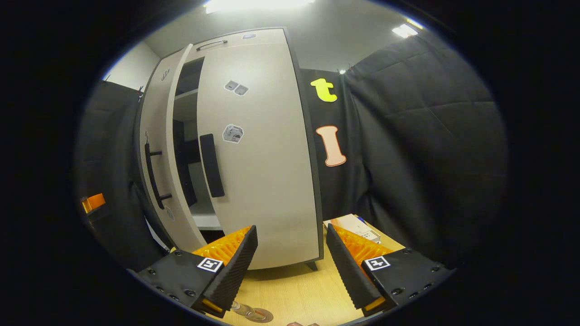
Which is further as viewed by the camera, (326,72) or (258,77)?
(326,72)

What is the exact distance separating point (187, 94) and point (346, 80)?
125.1 centimetres

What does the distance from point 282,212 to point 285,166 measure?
0.132 meters

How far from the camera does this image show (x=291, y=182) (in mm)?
339

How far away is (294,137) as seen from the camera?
329 mm

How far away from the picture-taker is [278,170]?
1.078 feet

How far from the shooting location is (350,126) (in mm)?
1012

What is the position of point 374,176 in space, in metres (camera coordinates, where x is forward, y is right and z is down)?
(0.898, 0.599, 0.081)

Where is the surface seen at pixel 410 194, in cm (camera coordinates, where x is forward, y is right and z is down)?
(64.4, 73.3, 19.5)

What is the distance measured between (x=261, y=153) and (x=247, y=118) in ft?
0.312

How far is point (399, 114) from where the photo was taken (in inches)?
24.88

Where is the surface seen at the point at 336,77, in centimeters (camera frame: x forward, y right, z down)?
(103.6, 42.0, -92.3)

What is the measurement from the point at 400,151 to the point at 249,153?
2.811ft

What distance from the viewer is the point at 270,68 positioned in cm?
29.2

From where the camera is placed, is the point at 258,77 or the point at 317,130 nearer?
the point at 258,77

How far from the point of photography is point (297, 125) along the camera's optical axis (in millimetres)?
328

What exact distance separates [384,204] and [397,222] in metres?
0.190

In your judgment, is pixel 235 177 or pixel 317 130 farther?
pixel 317 130

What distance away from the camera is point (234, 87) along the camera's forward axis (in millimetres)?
277

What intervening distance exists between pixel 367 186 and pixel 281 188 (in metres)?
0.867

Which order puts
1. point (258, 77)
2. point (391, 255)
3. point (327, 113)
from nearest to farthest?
1. point (391, 255)
2. point (258, 77)
3. point (327, 113)

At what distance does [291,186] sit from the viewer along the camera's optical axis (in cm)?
34.1

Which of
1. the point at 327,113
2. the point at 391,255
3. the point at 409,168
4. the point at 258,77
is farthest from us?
the point at 327,113
